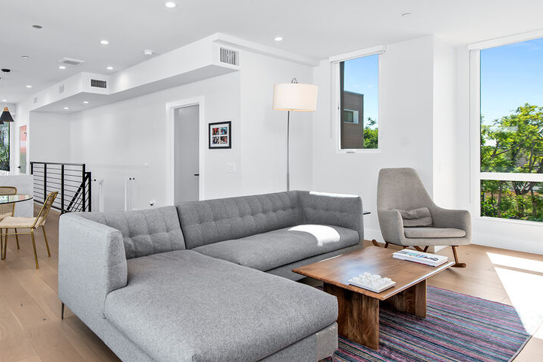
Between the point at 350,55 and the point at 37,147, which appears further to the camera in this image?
the point at 37,147

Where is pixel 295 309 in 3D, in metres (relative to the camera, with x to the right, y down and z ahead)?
(0.12, 0.65, 2.10)

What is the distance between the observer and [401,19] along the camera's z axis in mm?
4457

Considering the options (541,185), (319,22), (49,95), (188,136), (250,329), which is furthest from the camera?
(49,95)

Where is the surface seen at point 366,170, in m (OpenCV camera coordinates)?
(1.26, -0.15, 5.63)

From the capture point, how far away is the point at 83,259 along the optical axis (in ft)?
7.84

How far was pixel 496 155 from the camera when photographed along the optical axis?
553cm

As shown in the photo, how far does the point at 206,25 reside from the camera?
438 centimetres

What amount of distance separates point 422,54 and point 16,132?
9.51 metres

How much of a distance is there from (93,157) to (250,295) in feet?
23.8

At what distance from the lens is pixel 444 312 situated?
3274 mm

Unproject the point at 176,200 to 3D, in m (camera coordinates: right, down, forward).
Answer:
(-1.52, 0.30, 6.27)

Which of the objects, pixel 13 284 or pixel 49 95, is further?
pixel 49 95

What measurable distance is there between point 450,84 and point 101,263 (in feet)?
16.2

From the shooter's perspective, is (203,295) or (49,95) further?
(49,95)

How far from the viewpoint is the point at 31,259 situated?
4182 millimetres

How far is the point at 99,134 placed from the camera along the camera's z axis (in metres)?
8.08

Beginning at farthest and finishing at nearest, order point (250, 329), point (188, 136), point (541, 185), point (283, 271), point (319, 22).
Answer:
point (188, 136) > point (541, 185) > point (319, 22) > point (283, 271) > point (250, 329)

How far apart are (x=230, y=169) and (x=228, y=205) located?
1568 mm

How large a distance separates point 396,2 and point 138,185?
4.91 meters

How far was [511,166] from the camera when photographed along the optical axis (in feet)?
17.9

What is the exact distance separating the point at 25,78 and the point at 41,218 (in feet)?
13.9

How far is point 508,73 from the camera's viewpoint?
17.8 feet
